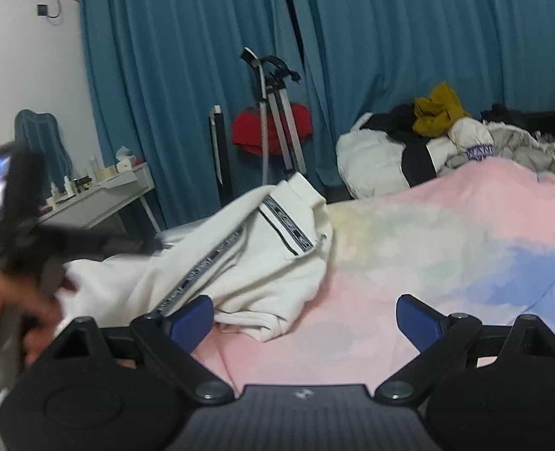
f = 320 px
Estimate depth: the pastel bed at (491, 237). Around 341 millimeters.
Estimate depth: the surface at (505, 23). Around 964 millimeters.
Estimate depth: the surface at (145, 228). Around 2136 millimeters.
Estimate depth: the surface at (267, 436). Around 48 millimeters.
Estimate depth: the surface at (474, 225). Around 377 millimeters.
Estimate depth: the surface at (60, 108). Around 1622 millimeters.
